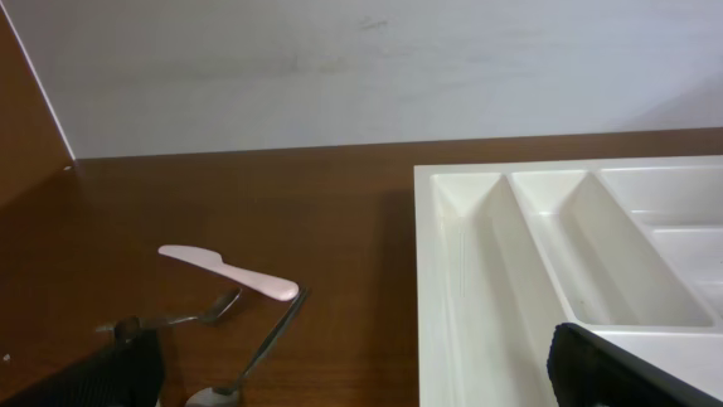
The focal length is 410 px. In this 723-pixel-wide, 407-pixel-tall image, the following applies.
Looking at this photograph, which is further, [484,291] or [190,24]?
[190,24]

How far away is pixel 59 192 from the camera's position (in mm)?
579

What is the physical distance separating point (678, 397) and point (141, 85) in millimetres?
687

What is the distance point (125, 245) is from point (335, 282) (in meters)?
0.251

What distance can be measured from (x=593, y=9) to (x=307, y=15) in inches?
14.24

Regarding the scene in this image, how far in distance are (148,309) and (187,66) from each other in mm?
372

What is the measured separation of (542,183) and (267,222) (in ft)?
0.964

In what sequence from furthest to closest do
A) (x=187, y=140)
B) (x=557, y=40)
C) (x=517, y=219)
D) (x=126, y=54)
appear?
(x=187, y=140)
(x=126, y=54)
(x=557, y=40)
(x=517, y=219)

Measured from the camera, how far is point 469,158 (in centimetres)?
55.2

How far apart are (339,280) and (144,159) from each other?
45.6 cm

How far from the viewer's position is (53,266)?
1.390 ft

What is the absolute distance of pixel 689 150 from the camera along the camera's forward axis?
516mm

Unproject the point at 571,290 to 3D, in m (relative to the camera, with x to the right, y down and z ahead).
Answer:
(0.171, 0.071, 0.334)

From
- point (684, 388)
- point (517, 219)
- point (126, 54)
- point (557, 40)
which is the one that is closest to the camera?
point (684, 388)

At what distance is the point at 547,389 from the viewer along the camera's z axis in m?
0.260

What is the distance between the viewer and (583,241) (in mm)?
383

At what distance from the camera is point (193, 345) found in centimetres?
31.7

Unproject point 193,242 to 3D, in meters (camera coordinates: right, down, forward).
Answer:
(-0.181, 0.042, 0.438)

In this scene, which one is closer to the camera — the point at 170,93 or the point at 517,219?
the point at 517,219

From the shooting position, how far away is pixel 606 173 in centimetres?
39.8

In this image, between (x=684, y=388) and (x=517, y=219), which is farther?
(x=517, y=219)

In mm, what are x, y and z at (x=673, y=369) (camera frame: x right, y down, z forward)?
(183, 98, 239)

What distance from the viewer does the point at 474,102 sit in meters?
0.577
